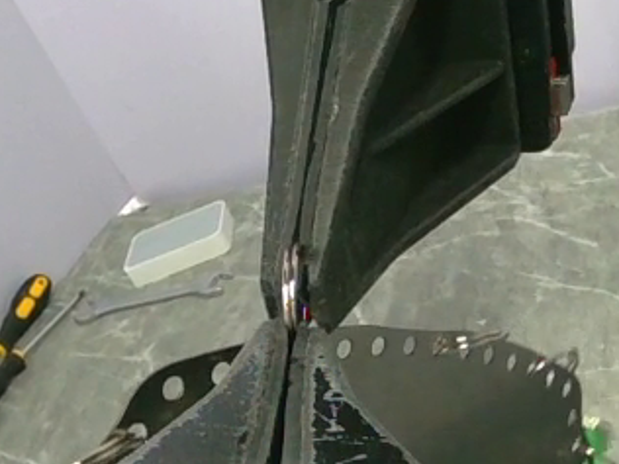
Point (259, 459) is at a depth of nine centimetres.
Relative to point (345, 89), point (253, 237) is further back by sixty-four centimetres.
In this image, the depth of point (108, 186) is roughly one hundred one centimetres.
